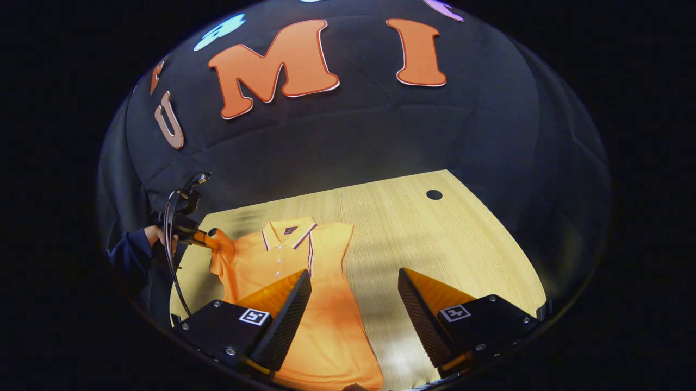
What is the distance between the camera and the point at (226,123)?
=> about 14.1 inches
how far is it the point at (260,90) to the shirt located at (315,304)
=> about 22.2 inches
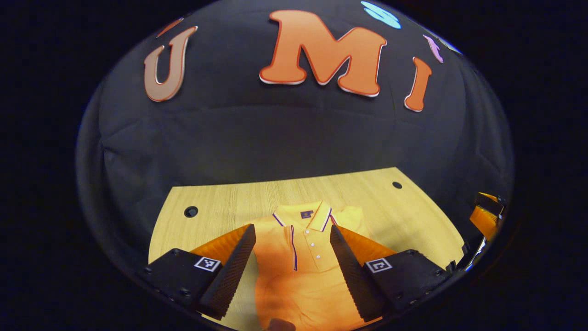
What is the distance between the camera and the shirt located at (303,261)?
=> about 11.2 inches
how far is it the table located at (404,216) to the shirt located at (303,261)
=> about 15.8 inches
